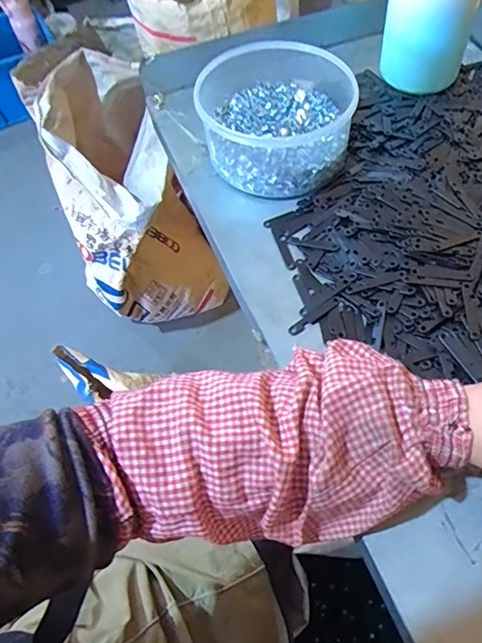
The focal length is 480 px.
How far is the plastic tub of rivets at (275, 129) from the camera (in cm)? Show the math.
Edges: (193, 99), (359, 99)
Real size: about 16.2 cm
Size in the image = 359 - 193 = 166 px
Depth = focal length * real size / size in the image = 480 * 16.2 / 166 = 46.8 cm
